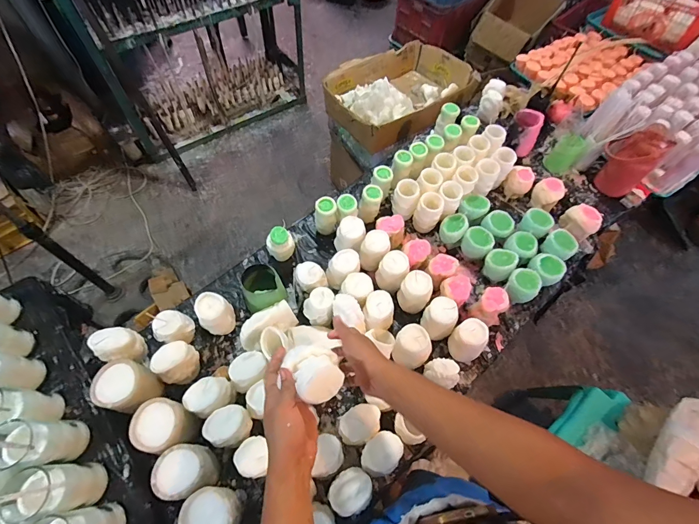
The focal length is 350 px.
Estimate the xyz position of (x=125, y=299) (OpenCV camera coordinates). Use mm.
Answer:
(-909, 150, 1428)

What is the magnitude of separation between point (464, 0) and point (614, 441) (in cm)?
188.9

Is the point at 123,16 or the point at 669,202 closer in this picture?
the point at 123,16

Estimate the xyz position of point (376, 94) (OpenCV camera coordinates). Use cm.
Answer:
(9.1, -55.8, 117.5)

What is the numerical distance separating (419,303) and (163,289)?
0.982 m

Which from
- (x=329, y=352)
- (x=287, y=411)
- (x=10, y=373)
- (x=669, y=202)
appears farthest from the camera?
(x=669, y=202)

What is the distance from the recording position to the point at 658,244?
1726mm

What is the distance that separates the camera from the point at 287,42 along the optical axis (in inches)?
87.95

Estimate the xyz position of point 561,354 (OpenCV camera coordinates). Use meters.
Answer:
(0.889, 0.388, 1.478)

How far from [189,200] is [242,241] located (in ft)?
1.143

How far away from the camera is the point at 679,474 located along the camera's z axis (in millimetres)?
741

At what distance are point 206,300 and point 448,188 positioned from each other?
0.613 metres

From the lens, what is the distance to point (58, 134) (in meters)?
1.503

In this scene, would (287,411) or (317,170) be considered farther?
(317,170)

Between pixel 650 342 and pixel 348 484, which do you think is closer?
pixel 348 484

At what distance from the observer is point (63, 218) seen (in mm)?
1626

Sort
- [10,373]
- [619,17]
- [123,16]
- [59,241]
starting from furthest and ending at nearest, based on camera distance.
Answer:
[59,241] > [123,16] > [619,17] > [10,373]

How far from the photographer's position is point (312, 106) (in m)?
2.042

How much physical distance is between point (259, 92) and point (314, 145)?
1.431 feet

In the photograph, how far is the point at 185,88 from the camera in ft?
6.180

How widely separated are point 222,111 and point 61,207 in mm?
909

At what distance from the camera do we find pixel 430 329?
739 mm

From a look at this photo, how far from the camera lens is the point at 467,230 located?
0.859 metres
